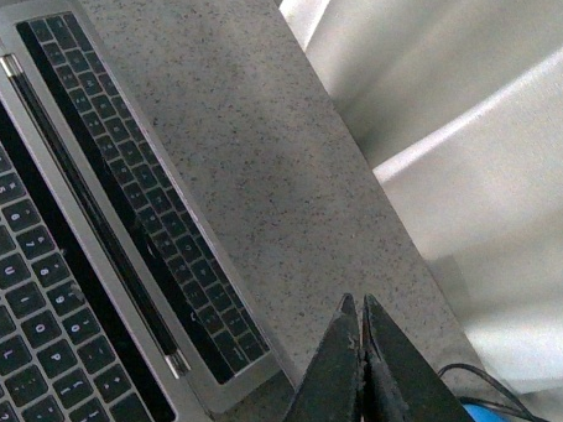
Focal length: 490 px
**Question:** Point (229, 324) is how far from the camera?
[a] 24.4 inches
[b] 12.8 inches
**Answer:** b

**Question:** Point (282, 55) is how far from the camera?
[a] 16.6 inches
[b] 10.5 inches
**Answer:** a

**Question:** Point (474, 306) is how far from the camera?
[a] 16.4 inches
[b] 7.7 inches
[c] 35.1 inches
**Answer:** a

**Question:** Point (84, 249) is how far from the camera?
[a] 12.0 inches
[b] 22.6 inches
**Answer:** a

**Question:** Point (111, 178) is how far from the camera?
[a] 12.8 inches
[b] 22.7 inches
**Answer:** a

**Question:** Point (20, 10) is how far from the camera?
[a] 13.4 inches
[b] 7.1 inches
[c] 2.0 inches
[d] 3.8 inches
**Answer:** a

